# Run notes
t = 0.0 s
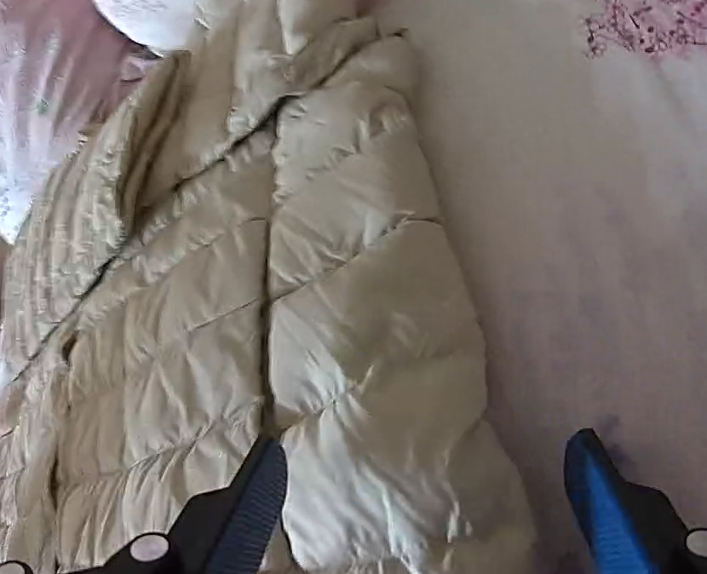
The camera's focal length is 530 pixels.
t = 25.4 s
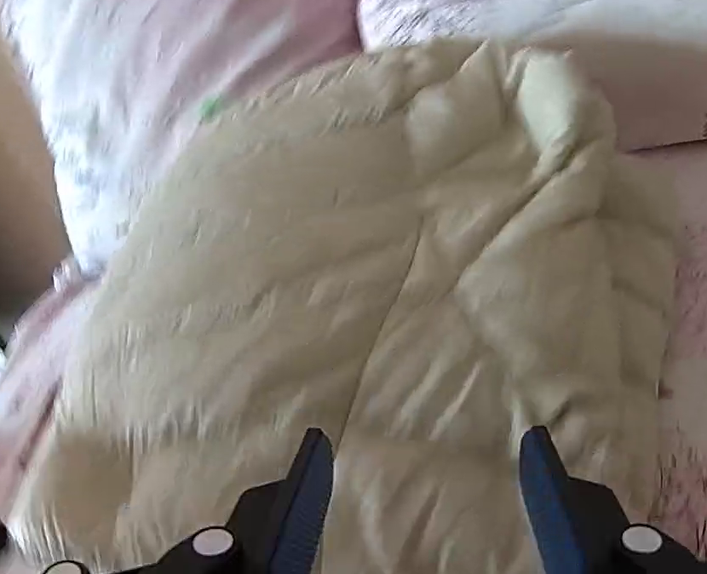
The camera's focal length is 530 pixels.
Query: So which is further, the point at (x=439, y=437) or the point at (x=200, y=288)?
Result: the point at (x=200, y=288)
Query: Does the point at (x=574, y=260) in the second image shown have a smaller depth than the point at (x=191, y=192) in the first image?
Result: yes
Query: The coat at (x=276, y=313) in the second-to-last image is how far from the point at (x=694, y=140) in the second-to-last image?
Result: 15.8cm
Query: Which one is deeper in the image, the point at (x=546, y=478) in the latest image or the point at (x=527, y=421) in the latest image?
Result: the point at (x=527, y=421) in the latest image
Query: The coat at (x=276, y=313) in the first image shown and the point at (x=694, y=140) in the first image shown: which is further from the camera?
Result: the coat at (x=276, y=313) in the first image shown
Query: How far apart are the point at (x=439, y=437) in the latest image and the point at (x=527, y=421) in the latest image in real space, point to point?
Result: 2.6cm
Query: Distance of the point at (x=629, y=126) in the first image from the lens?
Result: 14.9cm
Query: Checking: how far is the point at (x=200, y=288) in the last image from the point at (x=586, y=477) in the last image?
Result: 15.3cm
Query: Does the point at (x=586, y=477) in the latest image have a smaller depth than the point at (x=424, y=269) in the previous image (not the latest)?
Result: yes
